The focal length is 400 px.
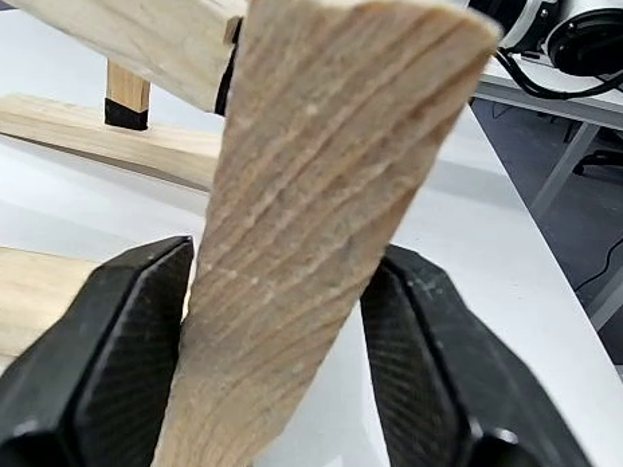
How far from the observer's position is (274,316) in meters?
0.079

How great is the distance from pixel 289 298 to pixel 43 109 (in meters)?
0.274

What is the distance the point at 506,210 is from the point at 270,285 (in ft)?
1.044

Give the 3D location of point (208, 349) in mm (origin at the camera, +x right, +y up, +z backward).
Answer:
(-21, -24, -83)

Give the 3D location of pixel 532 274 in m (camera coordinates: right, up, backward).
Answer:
(0.149, -0.028, -0.288)

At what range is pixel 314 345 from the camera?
8.2 cm

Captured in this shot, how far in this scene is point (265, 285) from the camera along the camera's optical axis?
7.6cm

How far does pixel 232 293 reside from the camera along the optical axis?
0.077 metres

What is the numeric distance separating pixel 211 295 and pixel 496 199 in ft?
1.073

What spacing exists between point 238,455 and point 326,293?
0.054 meters

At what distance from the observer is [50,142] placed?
0.267 metres

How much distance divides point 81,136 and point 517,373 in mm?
287

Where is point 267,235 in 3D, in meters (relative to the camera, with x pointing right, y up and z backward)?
(-0.008, 0.000, -0.073)

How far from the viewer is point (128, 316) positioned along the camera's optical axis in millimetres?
68

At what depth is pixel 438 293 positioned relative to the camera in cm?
7.0

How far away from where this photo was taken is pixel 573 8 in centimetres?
33.5

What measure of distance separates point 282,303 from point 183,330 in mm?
24

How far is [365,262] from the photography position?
7.3 centimetres
